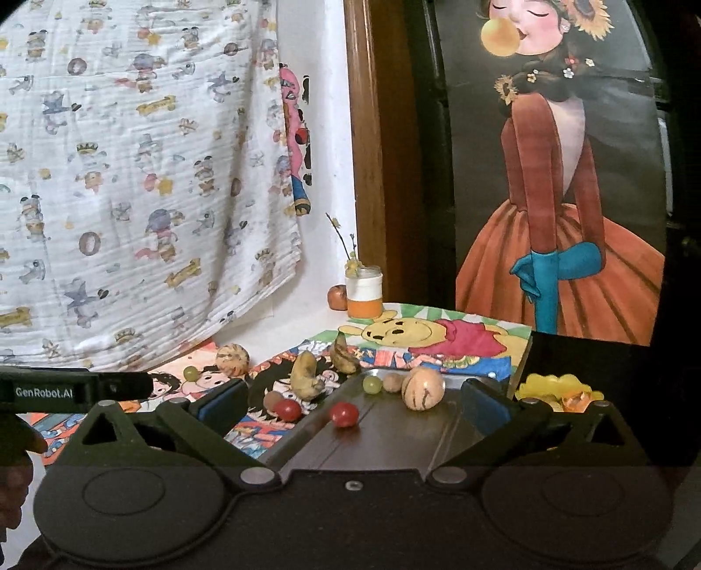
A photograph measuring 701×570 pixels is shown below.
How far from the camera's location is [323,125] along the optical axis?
0.732 m

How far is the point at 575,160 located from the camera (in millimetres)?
615

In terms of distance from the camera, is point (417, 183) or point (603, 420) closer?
point (603, 420)

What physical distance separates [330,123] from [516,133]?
0.480 meters

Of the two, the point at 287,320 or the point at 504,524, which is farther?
the point at 287,320

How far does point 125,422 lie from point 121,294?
1.470ft

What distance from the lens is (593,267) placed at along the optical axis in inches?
25.94

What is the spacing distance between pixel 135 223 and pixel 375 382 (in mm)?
423

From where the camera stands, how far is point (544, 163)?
0.668 metres

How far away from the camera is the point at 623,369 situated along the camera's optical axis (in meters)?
0.652

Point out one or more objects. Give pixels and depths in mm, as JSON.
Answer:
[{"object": "red cherry tomato", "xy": [344, 413], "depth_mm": 350}, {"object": "jar", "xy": [364, 295], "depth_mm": 696}, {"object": "small brown fruit", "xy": [391, 381], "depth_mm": 417}, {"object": "reddish fruit", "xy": [337, 297], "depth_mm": 769}, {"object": "striped tan melon", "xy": [423, 388], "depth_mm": 359}, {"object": "metal tray", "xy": [394, 433], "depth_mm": 336}]

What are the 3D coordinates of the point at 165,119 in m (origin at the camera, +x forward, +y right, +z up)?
(0.407, -0.305, 0.297)

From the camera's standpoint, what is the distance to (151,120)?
38.9 centimetres

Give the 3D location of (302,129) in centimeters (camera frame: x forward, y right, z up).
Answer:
(67.7, -11.9, 39.8)

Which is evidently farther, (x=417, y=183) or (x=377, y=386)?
(x=417, y=183)

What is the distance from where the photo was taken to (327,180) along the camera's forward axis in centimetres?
77.9

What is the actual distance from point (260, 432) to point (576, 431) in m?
0.348

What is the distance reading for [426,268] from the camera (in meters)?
0.943
